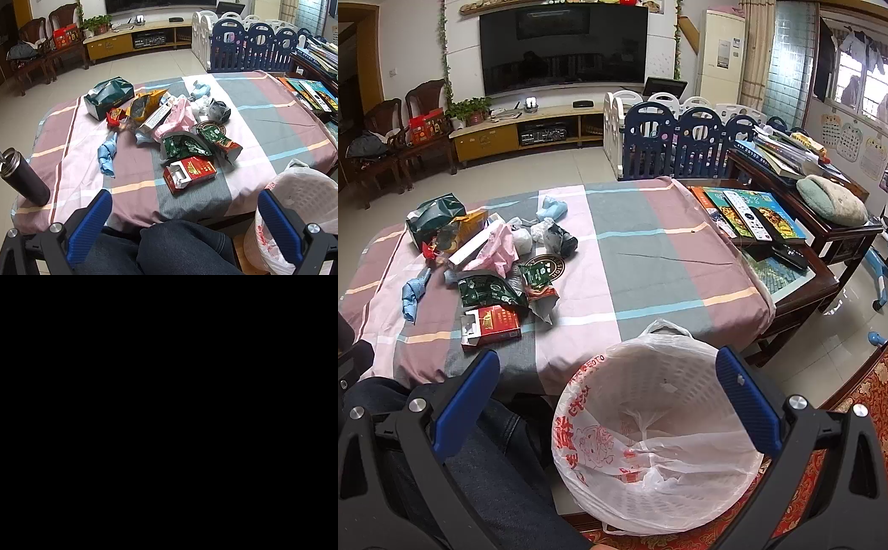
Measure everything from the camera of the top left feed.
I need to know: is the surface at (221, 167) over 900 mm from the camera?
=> No
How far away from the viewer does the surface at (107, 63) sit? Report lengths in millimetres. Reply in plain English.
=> The surface at (107, 63) is at a depth of 2223 mm.
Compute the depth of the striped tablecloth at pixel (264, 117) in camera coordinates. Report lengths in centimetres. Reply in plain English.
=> From the lens, the striped tablecloth at pixel (264, 117) is about 51.3 cm away.
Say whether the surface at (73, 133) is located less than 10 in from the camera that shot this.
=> No
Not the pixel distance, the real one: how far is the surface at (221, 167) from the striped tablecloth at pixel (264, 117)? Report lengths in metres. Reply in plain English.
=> The distance of the surface at (221, 167) from the striped tablecloth at pixel (264, 117) is about 0.256 m.
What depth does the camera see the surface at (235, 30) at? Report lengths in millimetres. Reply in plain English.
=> The camera is separated from the surface at (235, 30) by 1427 mm.
